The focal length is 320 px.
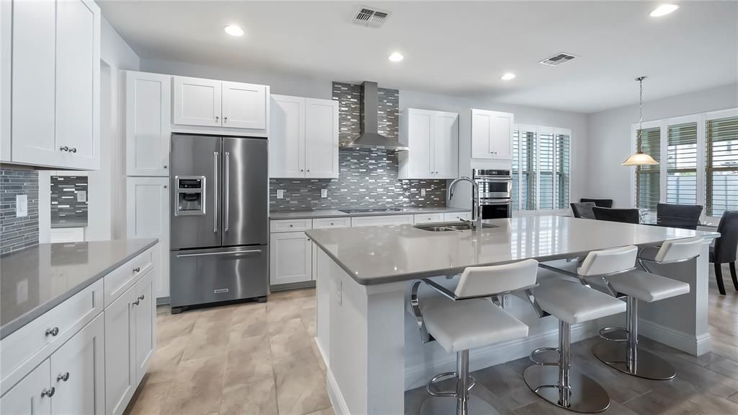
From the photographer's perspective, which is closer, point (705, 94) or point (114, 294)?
point (114, 294)

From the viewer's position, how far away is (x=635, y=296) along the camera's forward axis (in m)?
1.98

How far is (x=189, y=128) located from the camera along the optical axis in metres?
3.25

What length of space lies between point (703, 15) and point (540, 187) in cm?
351

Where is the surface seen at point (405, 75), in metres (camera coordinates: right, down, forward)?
(0.47, -1.72, 4.17)

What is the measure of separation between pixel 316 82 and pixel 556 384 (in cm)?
411

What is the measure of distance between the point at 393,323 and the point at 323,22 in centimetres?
262

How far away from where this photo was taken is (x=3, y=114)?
1.19 metres

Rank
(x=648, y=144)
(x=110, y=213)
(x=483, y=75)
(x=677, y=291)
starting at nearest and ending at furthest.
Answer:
1. (x=677, y=291)
2. (x=110, y=213)
3. (x=483, y=75)
4. (x=648, y=144)

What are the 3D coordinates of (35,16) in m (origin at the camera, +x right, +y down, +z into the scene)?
(-1.41, -0.80, 1.35)

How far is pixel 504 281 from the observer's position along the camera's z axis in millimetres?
1309

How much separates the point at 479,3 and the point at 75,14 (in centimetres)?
261

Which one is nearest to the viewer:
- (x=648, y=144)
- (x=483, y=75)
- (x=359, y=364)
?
(x=359, y=364)

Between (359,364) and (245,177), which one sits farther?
(245,177)

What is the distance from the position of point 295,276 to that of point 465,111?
3.54m

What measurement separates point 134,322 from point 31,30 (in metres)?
1.42

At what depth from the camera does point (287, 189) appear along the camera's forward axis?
14.0ft

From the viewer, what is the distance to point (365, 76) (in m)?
4.22

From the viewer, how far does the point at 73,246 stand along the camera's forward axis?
71.9 inches

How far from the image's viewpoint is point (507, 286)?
133cm

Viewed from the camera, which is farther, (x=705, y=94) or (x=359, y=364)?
(x=705, y=94)

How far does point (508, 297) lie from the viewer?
215 cm

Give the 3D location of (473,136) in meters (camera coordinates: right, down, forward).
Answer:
(1.52, -1.03, 4.68)
